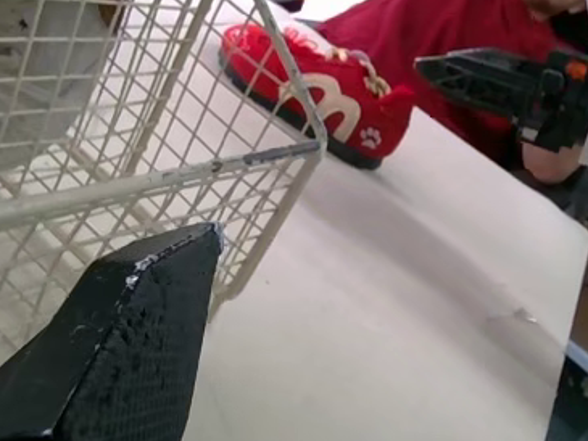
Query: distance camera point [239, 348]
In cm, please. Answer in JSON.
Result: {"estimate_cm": 27.9}
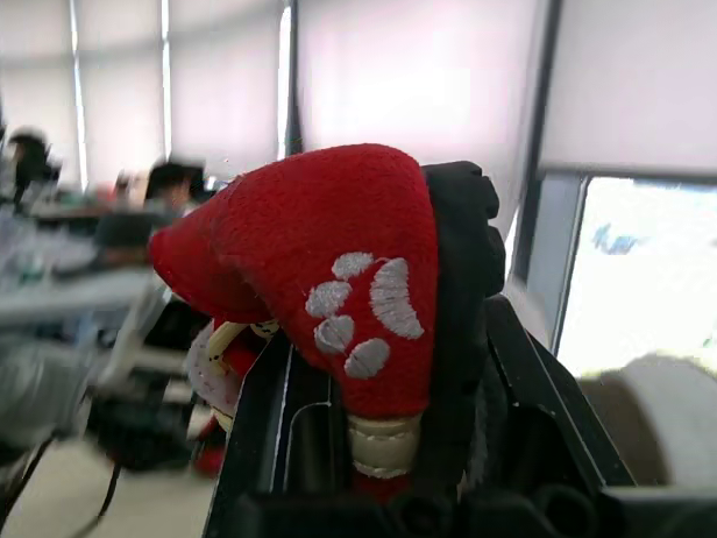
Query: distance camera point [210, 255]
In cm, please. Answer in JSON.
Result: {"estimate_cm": 7.3}
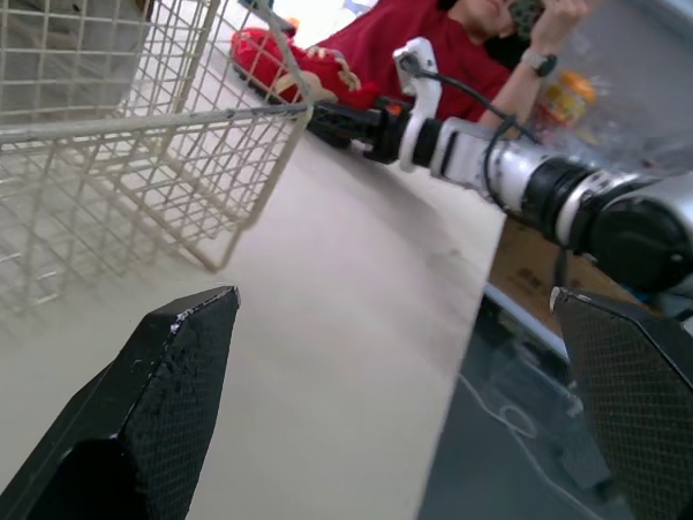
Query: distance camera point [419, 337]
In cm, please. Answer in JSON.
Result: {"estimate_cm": 31.5}
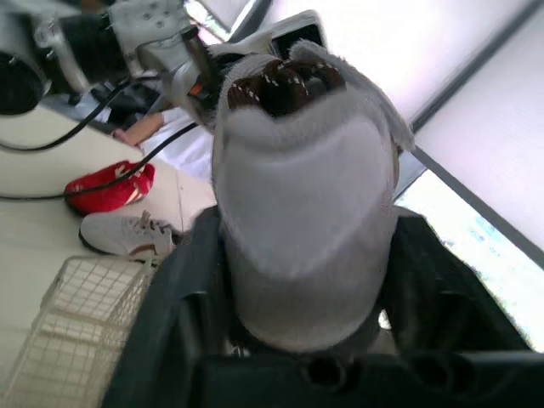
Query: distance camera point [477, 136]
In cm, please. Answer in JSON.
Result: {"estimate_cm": 91.3}
